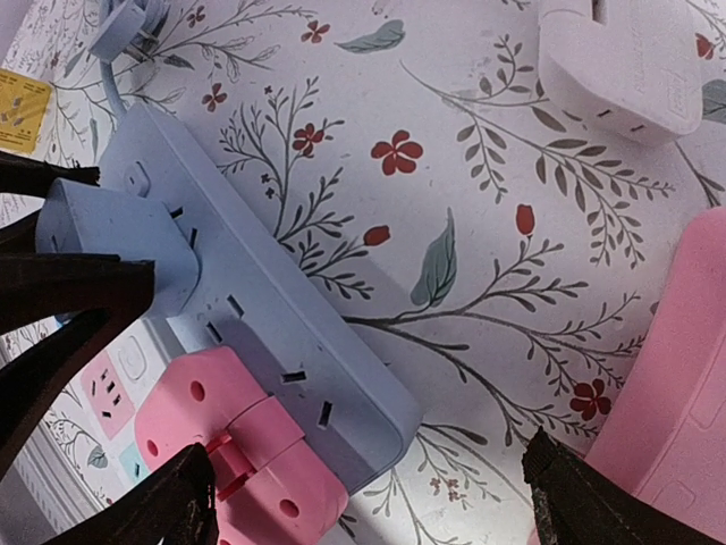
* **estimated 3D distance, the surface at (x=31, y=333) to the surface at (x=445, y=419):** 30.0 centimeters
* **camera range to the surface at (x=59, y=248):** 8.3 centimeters
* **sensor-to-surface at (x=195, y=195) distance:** 12.0 centimeters
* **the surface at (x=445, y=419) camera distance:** 12.1 centimeters
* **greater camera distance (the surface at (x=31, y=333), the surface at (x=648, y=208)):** the surface at (x=31, y=333)
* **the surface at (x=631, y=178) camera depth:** 10.2 centimeters
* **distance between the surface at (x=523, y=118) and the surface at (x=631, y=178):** 4.1 centimeters
